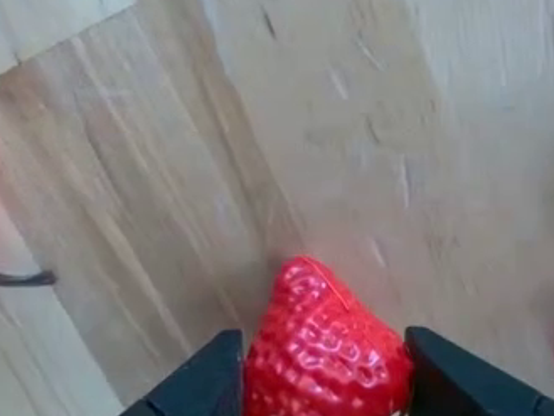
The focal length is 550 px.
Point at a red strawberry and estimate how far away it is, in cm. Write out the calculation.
Pixel: (329, 366)
Edges: (255, 338), (407, 397)
Span in the image = sqrt((407 - 255)^2 + (397 - 338)^2) = 163 px
Physical span: about 2.8 cm
Distance = focal length * physical span / span in the image = 550 * 2.8 / 163 = 9.4 cm
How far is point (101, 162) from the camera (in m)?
0.108
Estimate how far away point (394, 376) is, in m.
0.092
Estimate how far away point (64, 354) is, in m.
0.121
